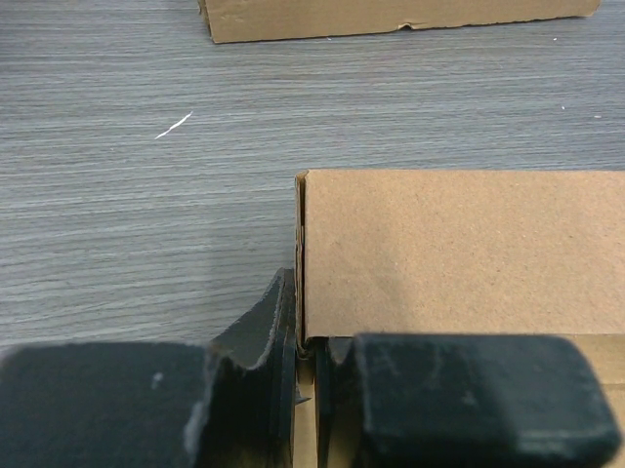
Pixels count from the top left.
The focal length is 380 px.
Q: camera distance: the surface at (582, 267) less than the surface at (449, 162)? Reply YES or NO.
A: YES
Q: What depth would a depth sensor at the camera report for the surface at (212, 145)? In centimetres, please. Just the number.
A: 21.1
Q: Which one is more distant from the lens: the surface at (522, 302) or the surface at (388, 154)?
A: surface at (388, 154)
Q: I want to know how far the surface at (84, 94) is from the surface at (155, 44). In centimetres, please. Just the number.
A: 5.3
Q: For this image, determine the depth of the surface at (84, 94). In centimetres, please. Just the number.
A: 21.8
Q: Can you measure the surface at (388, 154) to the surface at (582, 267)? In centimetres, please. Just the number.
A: 13.9
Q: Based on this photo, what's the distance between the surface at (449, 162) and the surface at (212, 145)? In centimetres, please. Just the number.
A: 13.4
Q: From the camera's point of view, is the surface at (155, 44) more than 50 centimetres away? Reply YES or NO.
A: NO
